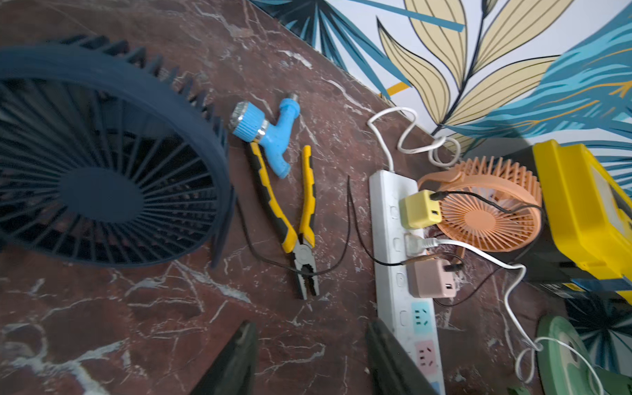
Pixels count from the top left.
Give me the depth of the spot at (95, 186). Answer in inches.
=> around 5 in
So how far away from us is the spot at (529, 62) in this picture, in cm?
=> around 38 cm
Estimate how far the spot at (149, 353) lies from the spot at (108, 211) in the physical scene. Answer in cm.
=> around 12 cm
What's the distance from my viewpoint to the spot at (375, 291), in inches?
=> around 12 in
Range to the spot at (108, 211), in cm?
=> around 13 cm
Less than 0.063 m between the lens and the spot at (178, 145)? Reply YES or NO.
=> NO
